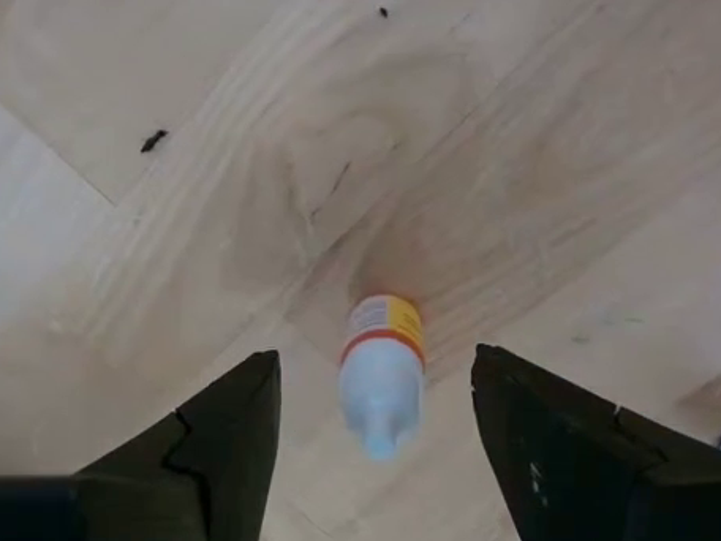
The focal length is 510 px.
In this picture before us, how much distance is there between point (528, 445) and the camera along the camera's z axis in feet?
0.273

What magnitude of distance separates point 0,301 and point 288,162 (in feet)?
0.302

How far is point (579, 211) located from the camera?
12.4cm

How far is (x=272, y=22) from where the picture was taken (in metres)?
0.110

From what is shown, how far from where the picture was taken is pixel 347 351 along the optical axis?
0.118 m

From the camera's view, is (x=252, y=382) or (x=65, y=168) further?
(x=65, y=168)

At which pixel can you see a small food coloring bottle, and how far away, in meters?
(383, 361), 0.110 meters

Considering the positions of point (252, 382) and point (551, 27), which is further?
point (551, 27)

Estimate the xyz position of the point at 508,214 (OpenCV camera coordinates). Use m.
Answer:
(0.035, -0.013, 0.125)

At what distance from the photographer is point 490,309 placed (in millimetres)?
134

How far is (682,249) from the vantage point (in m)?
0.127

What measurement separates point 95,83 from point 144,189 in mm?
27

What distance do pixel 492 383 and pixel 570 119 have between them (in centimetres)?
6.3

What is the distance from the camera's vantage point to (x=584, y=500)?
0.227 feet

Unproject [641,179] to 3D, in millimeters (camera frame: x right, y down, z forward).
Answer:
(64, -21, 121)

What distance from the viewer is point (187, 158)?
0.398 ft

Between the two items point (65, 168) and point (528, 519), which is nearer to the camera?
point (528, 519)

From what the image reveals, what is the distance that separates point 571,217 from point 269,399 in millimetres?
83
